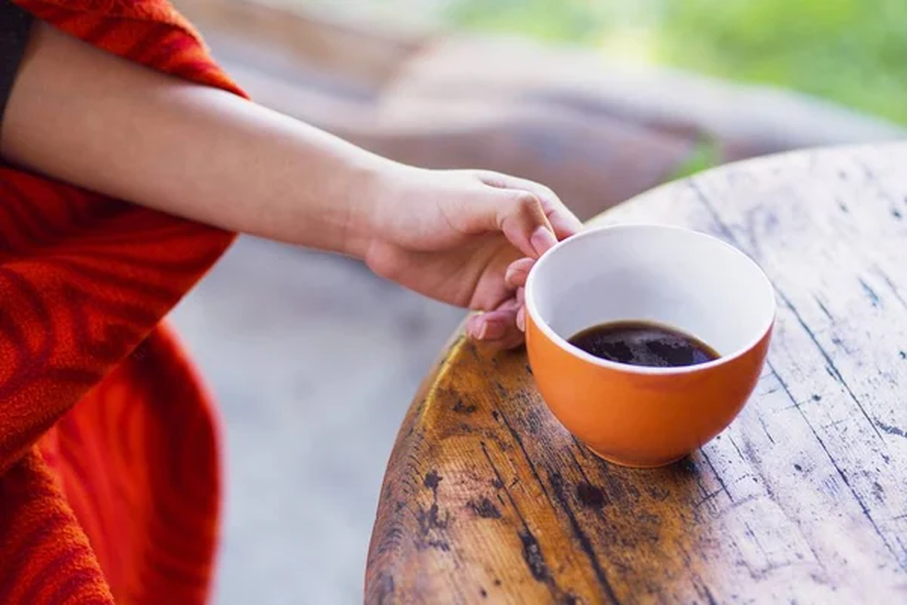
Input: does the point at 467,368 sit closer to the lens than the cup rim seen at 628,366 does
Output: nope
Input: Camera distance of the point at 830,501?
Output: 67.6 cm from the camera.
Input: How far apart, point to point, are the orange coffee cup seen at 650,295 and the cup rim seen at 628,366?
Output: Straight line: 8.7 cm.
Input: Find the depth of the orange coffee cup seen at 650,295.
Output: 72.5 cm from the camera.
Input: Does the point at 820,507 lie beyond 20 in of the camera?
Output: yep
